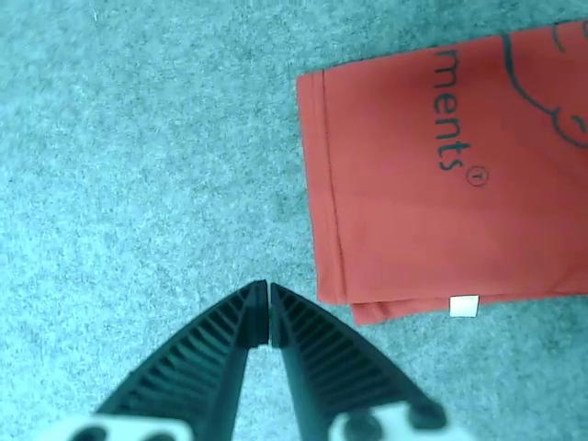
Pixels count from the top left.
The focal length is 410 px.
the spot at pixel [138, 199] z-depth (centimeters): 29.5
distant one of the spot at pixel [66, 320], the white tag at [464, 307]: spot at pixel [66, 320]
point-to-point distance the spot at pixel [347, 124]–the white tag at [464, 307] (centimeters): 11.8
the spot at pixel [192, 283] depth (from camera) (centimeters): 29.0
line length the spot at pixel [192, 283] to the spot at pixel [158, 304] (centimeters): 3.2
